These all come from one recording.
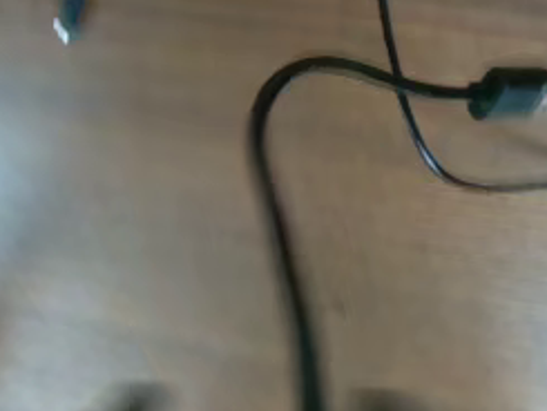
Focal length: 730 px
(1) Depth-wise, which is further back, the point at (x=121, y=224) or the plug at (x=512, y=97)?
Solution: The point at (x=121, y=224) is deeper.
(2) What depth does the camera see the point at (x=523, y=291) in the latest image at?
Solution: About 33.3 cm.
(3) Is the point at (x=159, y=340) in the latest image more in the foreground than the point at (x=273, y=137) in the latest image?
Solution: no
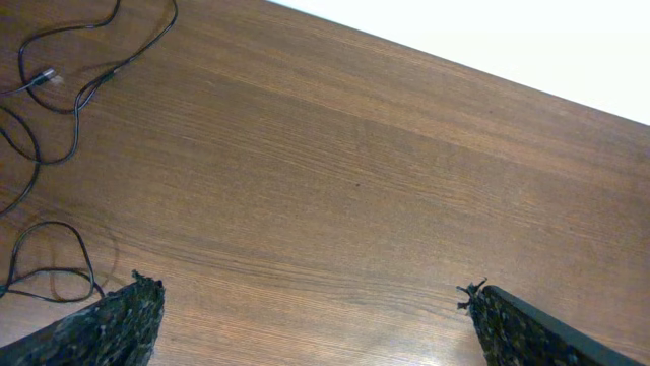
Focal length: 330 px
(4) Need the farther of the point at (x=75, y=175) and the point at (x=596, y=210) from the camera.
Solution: the point at (x=596, y=210)
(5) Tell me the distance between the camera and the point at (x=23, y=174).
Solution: I'd say 41.7 cm.
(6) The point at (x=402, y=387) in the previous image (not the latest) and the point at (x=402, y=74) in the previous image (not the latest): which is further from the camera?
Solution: The point at (x=402, y=387) in the previous image (not the latest) sits farther back.
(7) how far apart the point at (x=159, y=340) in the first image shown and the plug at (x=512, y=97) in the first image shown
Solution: 22.8 cm or so.
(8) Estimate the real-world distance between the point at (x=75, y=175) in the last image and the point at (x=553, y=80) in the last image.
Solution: 75.4 cm
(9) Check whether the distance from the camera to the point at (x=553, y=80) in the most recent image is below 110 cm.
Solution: yes
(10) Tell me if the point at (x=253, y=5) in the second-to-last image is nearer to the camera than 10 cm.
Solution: no
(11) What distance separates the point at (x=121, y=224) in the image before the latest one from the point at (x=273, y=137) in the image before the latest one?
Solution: Around 10.1 cm.
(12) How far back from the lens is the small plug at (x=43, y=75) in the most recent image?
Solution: I'd estimate 44.1 cm.
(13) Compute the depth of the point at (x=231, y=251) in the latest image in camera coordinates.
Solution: The camera is 44.7 cm from the point at (x=231, y=251) in the latest image.
